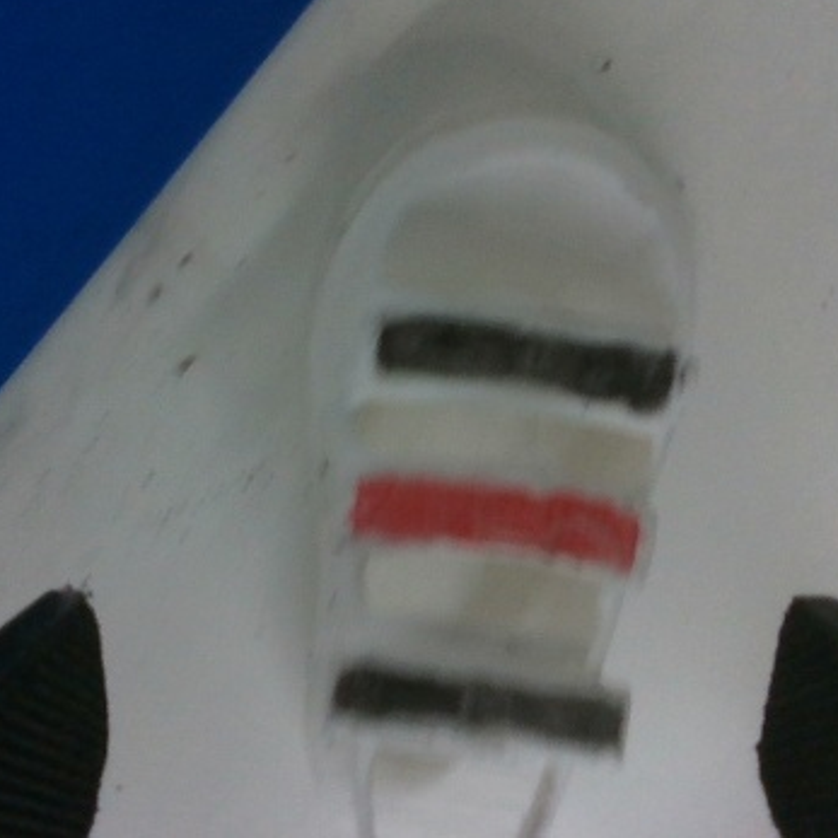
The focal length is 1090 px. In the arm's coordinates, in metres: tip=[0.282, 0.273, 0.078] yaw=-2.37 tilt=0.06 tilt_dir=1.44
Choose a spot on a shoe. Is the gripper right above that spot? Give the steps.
Shoe: at (496, 486)
Spot straight below the gripper: (431, 546)
Gap right in the image ≈ 0.008 m
Gap up in the image ≈ 0.007 m
Image right, in the arm's axes = (cos(yaw), sin(yaw)) = (cos(-2.37), sin(-2.37)) = (-0.717, -0.697)
Image up, in the arm's axes = (-sin(yaw), cos(yaw)) = (0.697, -0.717)
Move = gap right × image right + gap up × image up = 0.008 × (-0.717, -0.697) + 0.007 × (0.697, -0.717) = (-0.001, -0.011) m
New position = tip + move = (0.282, 0.273) + (-0.001, -0.011) = (0.281, 0.262) m
Distance to move = √((-0.001)² + (-0.011)²) = 0.011 m
Lined up (within 0.02 m)? 0.011 < 0.02, so yes
